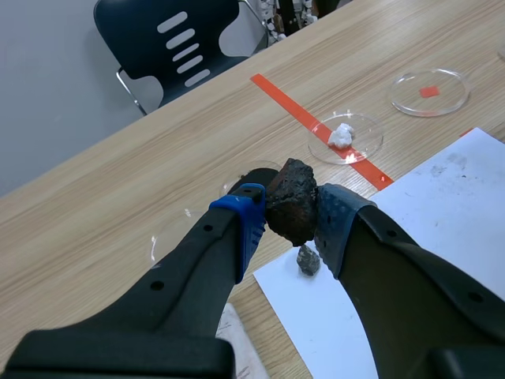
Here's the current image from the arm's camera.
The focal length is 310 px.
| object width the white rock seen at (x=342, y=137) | 1 inch |
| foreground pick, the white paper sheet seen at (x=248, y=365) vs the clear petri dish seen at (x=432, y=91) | the white paper sheet |
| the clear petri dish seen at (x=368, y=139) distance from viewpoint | 15 inches |
